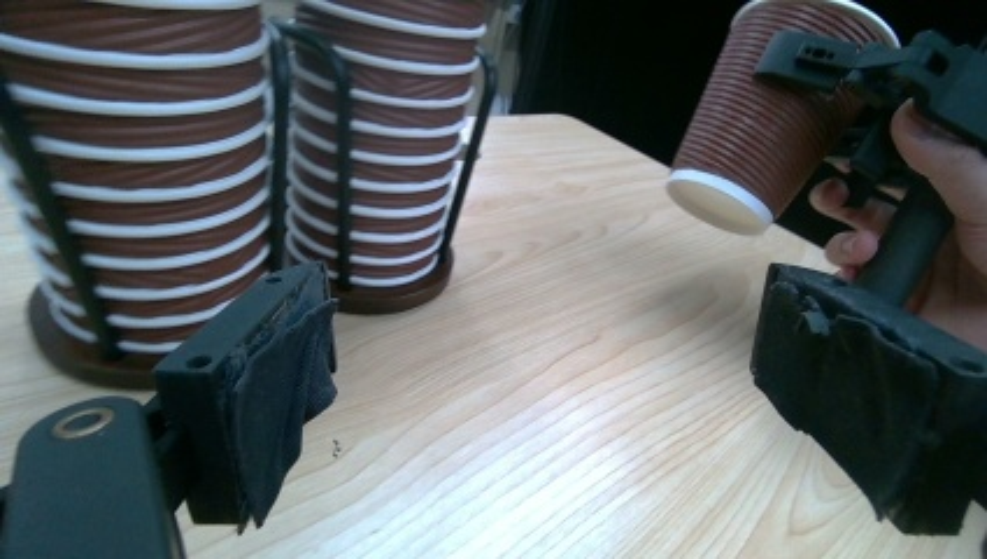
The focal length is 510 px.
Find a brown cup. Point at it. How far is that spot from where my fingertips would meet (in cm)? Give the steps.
Where the fingertips would meet: at (539, 308), depth ≈ 11.2 cm
Brown cup: at (767, 126), depth ≈ 25.5 cm
Ahead = object depth - fingertip depth = 25.5 - 11.2 = 14.3 cm
Right of the fingertips ≈ 13.0 cm
Down from the fingertips ≈ -8.4 cm
Straight-line distance = √(ahead² + right² + down²) = √(14.3² + 13.0² + (-8.4)²) = 21.1 cm
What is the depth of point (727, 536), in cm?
20.1
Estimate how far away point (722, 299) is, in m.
0.362
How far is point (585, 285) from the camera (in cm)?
33.5
